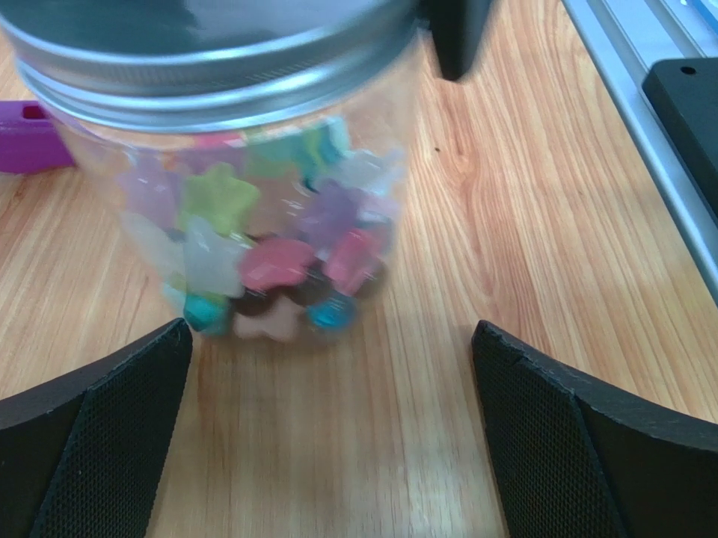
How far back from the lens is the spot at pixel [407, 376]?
149 mm.
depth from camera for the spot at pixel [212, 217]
It's 98 mm away.
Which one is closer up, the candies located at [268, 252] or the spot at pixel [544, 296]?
Going with the candies located at [268, 252].
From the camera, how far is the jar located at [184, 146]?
81 mm from the camera.
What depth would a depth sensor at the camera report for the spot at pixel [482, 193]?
Somewhere near 191 mm.
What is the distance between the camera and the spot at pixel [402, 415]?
Looks like 142 mm.
